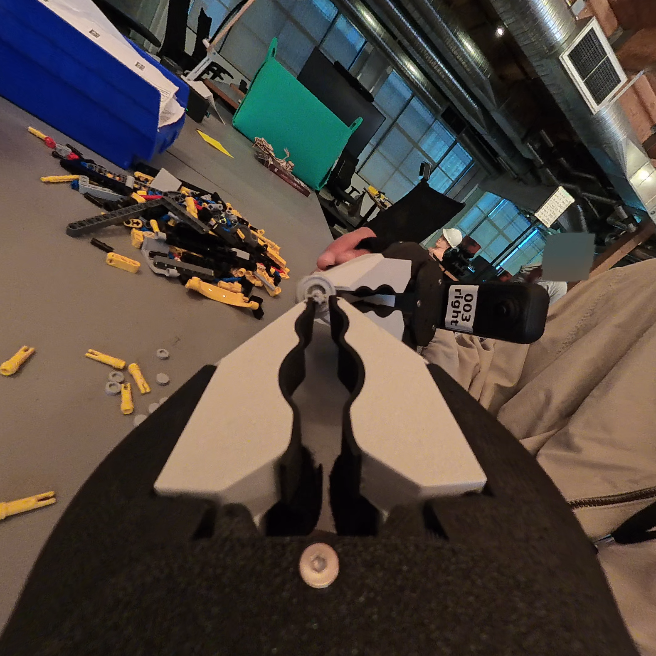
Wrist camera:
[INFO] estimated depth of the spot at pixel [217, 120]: 1.13 m
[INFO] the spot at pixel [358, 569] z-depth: 0.05 m
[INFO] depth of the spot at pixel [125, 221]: 0.31 m
